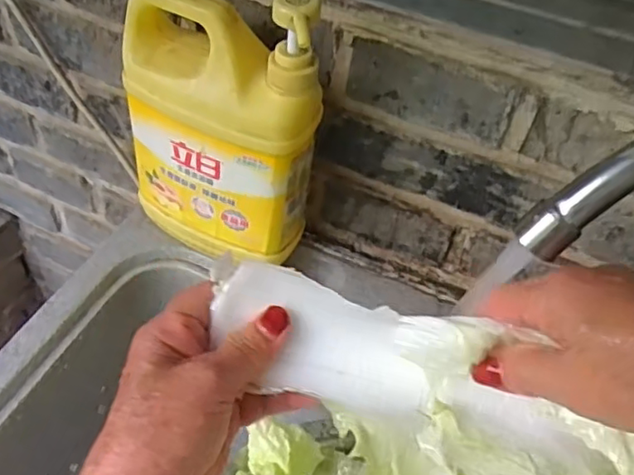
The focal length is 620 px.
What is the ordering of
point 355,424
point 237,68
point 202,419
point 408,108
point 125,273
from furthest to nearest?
point 125,273, point 408,108, point 237,68, point 355,424, point 202,419

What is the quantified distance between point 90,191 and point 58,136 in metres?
0.07

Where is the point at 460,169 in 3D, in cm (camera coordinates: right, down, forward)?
(10.5, -5.0, 46.6)

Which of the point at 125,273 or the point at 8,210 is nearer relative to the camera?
the point at 125,273

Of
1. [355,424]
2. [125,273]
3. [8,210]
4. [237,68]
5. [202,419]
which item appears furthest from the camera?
[8,210]

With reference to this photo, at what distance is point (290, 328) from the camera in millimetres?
316

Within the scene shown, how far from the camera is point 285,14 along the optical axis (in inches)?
14.52

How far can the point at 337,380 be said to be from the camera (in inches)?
12.46

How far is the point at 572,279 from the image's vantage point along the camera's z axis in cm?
26.2

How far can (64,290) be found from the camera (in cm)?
51.1

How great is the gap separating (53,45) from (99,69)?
0.149 ft

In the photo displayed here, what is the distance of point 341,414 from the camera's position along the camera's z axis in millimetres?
317

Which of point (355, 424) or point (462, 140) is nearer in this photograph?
point (355, 424)

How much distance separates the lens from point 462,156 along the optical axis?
1.506 ft

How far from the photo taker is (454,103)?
432mm

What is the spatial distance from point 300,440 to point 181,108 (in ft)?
0.82

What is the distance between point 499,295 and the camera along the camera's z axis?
0.29 metres

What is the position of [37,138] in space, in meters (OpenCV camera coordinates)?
(-0.306, -0.108, 0.669)

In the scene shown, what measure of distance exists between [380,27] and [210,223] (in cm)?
19.8

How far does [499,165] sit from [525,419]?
8.03 inches

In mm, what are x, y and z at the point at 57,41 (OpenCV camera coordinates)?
(-234, -177, 554)

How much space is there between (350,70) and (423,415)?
0.838 ft

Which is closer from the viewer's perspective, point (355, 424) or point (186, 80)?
point (355, 424)
